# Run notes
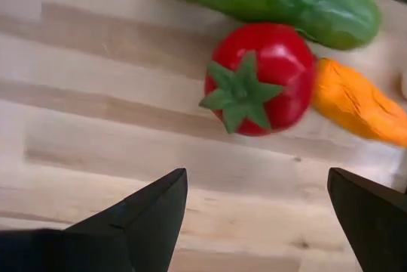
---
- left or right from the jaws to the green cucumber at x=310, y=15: right
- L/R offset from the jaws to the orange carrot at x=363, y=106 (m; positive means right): +0.079
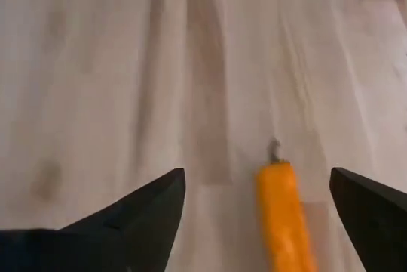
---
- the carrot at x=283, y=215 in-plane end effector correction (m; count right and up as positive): [+0.023, -0.065]
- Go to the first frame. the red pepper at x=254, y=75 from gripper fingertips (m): 0.053
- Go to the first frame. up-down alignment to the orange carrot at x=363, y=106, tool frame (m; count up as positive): +0.014
